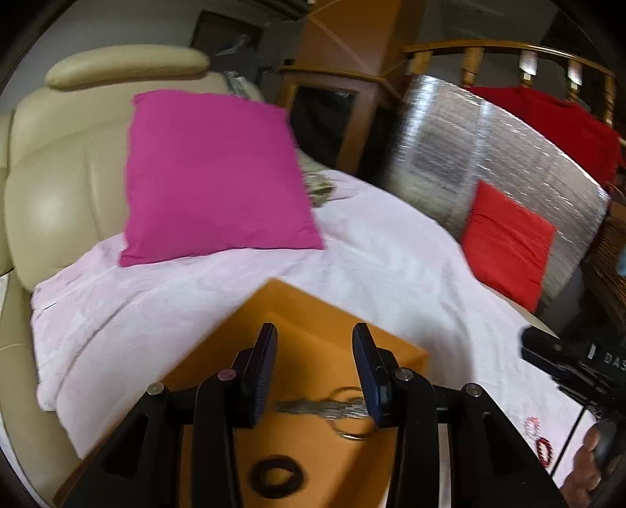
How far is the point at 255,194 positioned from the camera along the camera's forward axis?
1.302ft

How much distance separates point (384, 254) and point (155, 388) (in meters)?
0.518

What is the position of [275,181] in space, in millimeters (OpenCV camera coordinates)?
(-69, -164, 425)

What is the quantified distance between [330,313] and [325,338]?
0.041 meters

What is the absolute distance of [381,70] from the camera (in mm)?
607

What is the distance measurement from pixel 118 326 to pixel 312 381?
0.251m

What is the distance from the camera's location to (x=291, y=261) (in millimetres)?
424

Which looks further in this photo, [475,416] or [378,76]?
[378,76]

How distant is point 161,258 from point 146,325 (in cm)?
12.6

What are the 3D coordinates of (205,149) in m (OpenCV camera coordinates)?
(-0.183, -0.205, 0.347)

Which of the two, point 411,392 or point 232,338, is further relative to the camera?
point 232,338

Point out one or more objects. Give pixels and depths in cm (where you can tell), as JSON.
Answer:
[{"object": "black ring", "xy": [276, 475]}, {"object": "orange tray", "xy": [313, 313], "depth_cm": 27.3}, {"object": "silver chain", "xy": [325, 408]}]

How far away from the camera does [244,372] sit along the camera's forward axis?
8.1cm

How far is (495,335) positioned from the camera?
37.4cm

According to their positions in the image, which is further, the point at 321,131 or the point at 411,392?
the point at 321,131

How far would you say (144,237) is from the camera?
0.302 m

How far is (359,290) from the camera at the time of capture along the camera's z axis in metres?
0.389

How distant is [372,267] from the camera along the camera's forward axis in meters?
0.482
